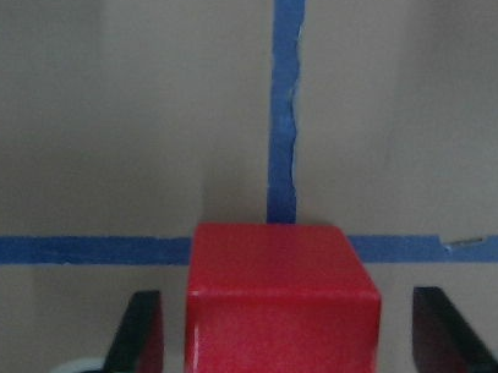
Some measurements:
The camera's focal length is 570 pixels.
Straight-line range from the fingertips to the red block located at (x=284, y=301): 2 centimeters.
